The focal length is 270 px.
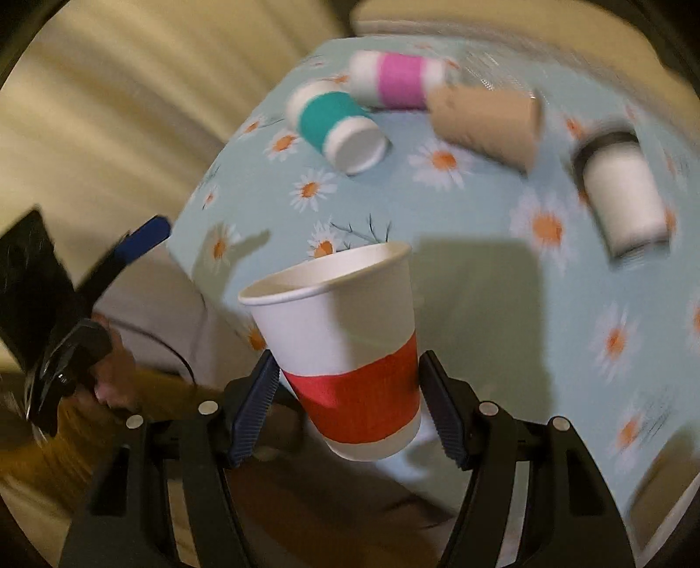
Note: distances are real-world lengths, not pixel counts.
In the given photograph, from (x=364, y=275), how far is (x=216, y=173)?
0.373 meters

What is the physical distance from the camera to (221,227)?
0.983 feet

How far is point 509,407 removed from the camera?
140mm

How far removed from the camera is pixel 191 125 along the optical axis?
0.566m

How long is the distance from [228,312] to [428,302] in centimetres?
19.7

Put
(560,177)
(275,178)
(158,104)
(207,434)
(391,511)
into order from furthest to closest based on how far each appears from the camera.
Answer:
(158,104) → (391,511) → (275,178) → (560,177) → (207,434)

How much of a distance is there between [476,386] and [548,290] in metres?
0.083

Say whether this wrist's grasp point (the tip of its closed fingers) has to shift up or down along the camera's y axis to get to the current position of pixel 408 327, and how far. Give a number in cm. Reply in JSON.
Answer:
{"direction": "up", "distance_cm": 2.2}

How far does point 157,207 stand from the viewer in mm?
658

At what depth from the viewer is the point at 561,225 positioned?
14.8 centimetres

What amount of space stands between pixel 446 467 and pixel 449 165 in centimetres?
23.3

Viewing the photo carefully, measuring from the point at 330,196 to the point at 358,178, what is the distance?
0.101 feet

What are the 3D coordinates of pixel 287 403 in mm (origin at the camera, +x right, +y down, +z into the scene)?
(-144, 273, 601)

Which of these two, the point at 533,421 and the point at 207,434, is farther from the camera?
the point at 533,421

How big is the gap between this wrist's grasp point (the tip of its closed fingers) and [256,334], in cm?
13.7

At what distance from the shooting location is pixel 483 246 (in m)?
0.173

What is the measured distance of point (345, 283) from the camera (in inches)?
3.08

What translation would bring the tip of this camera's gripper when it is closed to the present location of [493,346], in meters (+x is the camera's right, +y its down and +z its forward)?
(0.095, 0.001, 0.026)

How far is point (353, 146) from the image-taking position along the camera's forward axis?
19.7cm

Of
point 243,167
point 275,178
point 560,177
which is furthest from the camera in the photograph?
point 243,167

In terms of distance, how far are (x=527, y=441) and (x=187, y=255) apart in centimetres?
39.2

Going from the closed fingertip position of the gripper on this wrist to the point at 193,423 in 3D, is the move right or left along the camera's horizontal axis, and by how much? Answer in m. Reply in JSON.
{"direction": "left", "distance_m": 0.047}

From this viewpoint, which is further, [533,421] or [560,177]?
[560,177]

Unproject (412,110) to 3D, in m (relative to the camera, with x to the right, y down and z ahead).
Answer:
(0.068, -0.186, 0.227)

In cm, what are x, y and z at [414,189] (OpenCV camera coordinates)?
(5.5, -8.3, 20.6)

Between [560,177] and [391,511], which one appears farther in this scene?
[391,511]

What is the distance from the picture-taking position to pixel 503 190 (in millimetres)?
174
